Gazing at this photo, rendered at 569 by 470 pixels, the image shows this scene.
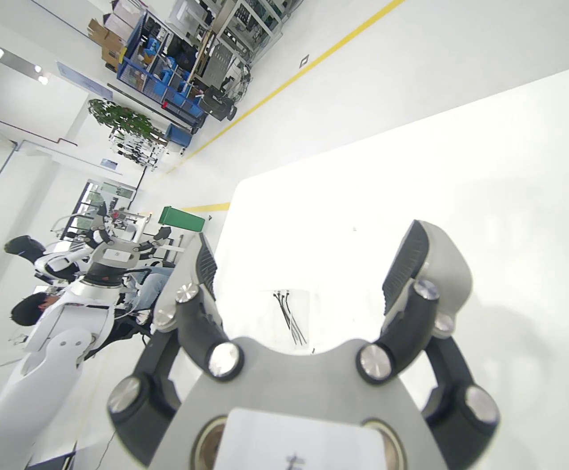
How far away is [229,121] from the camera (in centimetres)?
338.2

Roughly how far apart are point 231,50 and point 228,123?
1210mm

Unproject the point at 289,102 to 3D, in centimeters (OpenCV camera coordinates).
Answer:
(-12.8, -126.0, 211.5)

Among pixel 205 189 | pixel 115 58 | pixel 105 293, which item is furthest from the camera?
pixel 115 58

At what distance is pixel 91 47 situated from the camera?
358.0 centimetres

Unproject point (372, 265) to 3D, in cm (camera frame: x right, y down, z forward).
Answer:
(10.4, 6.6, 29.0)

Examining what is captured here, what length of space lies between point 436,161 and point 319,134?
146.5 cm

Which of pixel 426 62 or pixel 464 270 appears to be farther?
pixel 426 62

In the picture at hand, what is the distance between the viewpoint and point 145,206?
5479 millimetres

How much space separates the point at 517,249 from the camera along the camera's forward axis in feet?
0.64

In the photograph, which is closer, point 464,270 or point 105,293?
point 464,270

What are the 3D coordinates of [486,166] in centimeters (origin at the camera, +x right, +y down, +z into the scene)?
(21.5, -6.2, 23.1)

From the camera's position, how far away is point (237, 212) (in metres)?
0.67

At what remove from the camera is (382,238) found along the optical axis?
0.957 feet

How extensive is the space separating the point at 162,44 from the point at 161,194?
10.184 feet

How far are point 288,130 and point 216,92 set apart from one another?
7.748 feet

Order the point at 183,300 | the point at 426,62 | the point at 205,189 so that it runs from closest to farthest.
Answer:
the point at 183,300 < the point at 426,62 < the point at 205,189

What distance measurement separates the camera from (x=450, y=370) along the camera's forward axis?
0.07 meters

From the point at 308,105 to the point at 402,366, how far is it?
210.3 cm

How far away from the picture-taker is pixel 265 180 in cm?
60.7

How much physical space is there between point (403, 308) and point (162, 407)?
85 mm

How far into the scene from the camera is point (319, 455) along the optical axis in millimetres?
41

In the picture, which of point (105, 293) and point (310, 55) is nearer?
point (105, 293)
